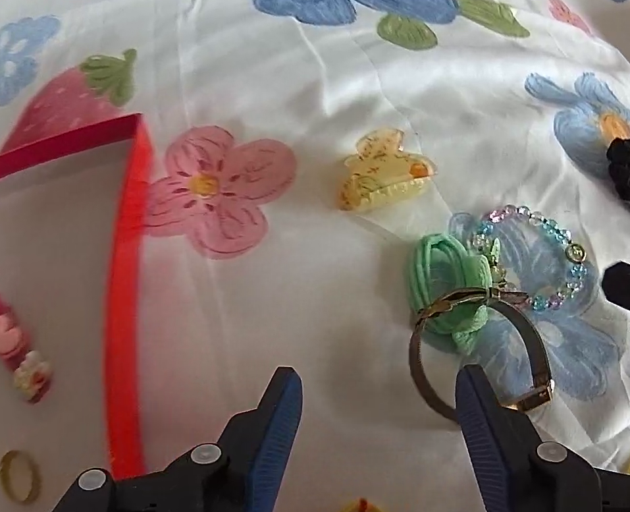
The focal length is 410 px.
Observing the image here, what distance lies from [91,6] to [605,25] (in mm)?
627

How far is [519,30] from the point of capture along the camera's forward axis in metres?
0.32

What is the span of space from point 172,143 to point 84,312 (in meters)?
0.10

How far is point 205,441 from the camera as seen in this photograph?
0.448ft

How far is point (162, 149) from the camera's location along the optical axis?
0.21 m

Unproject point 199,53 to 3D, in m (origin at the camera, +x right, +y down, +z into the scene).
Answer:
(-0.081, -0.133, 0.239)

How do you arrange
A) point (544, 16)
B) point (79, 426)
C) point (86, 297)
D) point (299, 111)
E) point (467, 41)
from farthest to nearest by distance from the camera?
point (544, 16) > point (467, 41) > point (299, 111) > point (86, 297) > point (79, 426)

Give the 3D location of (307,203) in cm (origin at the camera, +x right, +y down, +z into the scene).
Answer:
(-0.4, -2.5, 19.3)

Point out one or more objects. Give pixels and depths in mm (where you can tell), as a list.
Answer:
- red box (123,283): 145 mm
- pink clip (14,348)
- gold ring (19,474)
- green hair tie (446,283)
- bronze bangle (478,348)

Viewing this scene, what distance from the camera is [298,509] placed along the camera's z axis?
0.408 ft

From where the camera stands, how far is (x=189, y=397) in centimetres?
14.5

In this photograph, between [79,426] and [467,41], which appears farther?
[467,41]

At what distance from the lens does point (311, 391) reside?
149mm

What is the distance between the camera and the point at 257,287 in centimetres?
17.1

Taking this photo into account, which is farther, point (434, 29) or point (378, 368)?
point (434, 29)

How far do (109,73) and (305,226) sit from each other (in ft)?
0.59

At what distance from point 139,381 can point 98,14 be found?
294mm

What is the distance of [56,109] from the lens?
22.1 cm
